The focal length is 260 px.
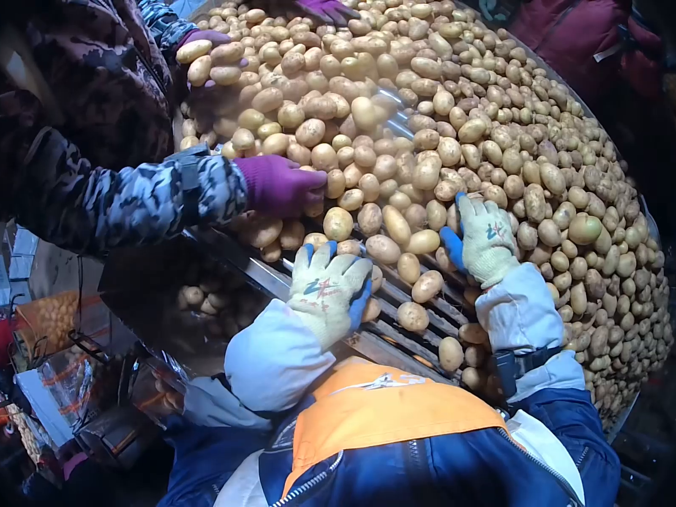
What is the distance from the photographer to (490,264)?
0.326 meters

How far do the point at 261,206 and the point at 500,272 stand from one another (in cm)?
34.5

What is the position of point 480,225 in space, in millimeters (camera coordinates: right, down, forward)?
(210, -41, 338)

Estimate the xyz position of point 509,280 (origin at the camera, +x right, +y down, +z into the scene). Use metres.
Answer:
(0.227, 0.036, 0.288)

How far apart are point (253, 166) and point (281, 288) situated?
18.5 centimetres

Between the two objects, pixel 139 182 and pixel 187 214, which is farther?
pixel 187 214

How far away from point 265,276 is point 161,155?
301mm

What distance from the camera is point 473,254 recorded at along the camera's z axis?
34.1 centimetres

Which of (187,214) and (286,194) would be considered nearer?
(187,214)

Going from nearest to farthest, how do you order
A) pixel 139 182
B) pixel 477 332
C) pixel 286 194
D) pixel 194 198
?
pixel 139 182
pixel 194 198
pixel 286 194
pixel 477 332

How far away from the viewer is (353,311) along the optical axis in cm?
34.1

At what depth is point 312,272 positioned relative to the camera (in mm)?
347

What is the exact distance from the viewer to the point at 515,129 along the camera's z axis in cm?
42.4

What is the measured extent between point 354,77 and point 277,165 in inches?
10.54

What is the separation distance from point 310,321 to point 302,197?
0.558 ft

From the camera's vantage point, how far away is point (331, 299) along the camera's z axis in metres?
0.319

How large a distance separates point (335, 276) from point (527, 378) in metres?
0.305

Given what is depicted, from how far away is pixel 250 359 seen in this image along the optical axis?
28.0cm

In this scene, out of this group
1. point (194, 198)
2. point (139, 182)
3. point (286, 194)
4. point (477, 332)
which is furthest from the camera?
point (477, 332)

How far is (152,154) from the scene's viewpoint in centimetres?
33.7

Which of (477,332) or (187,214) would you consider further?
(477,332)

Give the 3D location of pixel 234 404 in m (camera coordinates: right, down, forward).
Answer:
(-0.126, 0.185, 0.259)

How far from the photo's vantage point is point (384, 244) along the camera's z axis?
16.26 inches
